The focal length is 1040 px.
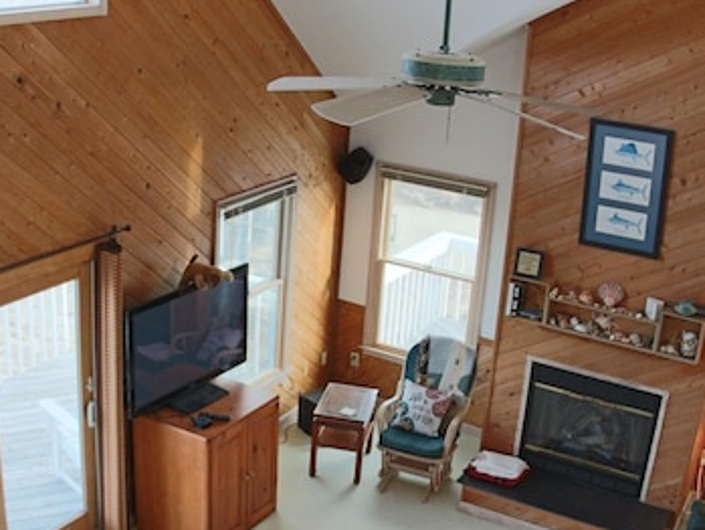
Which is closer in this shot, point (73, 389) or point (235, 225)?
point (73, 389)

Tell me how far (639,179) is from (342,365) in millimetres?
3217

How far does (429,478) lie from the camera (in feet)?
24.9

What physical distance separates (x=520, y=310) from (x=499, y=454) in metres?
1.11

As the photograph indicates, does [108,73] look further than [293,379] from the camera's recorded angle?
No

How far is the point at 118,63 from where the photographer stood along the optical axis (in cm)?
586

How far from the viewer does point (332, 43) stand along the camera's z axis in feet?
24.0

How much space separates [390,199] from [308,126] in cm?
103

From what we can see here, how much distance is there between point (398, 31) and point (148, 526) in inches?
143

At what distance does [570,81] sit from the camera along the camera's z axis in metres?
6.88

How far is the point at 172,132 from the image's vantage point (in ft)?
21.1

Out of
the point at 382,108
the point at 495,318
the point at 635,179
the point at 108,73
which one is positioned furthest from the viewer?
the point at 495,318

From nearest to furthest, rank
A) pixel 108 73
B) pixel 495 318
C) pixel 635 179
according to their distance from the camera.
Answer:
pixel 108 73, pixel 635 179, pixel 495 318

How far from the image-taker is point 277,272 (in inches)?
315

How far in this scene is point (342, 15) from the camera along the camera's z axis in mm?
6934

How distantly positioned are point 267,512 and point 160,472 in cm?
91

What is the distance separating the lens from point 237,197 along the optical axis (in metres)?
7.15

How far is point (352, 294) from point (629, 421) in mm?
2558

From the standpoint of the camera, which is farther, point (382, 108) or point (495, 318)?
point (495, 318)

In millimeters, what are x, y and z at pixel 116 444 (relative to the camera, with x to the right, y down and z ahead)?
(-1456, 1101, 6358)

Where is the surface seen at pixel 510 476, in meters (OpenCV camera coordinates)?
(1.11, 1.48, 7.30)

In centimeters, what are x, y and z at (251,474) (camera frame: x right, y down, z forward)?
(-67, 138, 681)

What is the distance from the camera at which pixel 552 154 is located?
708cm
